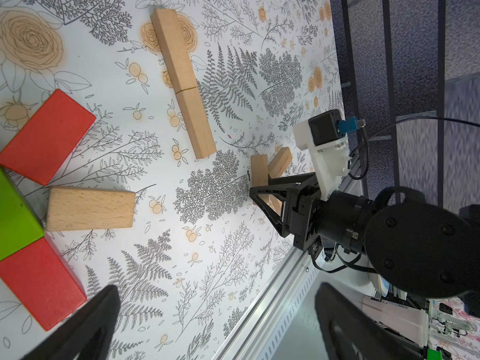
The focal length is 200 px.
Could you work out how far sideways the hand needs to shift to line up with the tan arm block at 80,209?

10 cm left

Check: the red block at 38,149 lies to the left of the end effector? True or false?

True

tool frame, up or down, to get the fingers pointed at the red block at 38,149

Up

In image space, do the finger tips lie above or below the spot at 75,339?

Above

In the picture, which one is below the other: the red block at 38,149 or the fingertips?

The fingertips

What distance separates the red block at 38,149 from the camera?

14 cm

